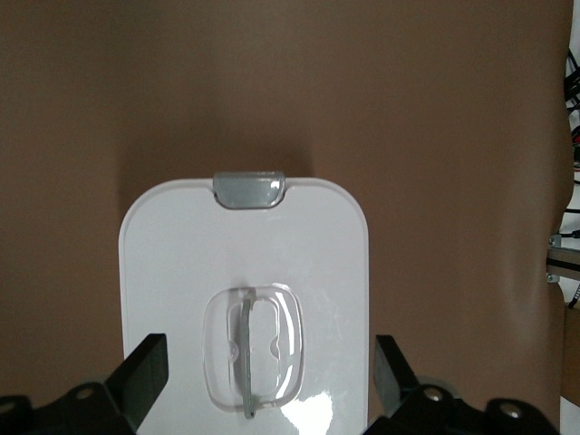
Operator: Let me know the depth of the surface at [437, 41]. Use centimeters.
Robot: 51.3
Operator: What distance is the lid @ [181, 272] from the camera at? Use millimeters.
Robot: 318
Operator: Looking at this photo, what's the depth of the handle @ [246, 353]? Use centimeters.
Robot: 33.7
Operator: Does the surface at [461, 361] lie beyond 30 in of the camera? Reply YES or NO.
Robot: NO
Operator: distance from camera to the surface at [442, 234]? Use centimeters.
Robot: 53.9
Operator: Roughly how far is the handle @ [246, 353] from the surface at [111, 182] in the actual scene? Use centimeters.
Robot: 27.7
